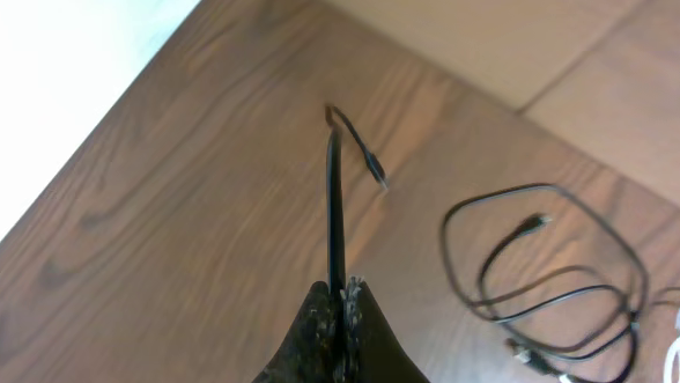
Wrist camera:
What's the camera's distance to pixel <425, 12>, in centimetres? Digits only. Answer: 37.3
How far away does pixel <206, 236> sit from the point where this was shot, in centimetres? Digits only. Answer: 41.8
How far away does pixel <562, 196> sit from the point where this was shot, in centimetres? Digits only. Answer: 40.5
depth of pixel <518, 206>
Measure in centimetres. Digits only. Answer: 40.6
Tell me how far into the scene pixel <568, 61> sits, measured from the camera. Measure in centimetres. Digits only. Answer: 31.8
the camera and pixel <220, 216> less than 30 centimeters apart? (Y/N) Answer: N
Could you check if pixel <221, 91> is closer to the camera than 100 centimeters? (Y/N) Answer: Y
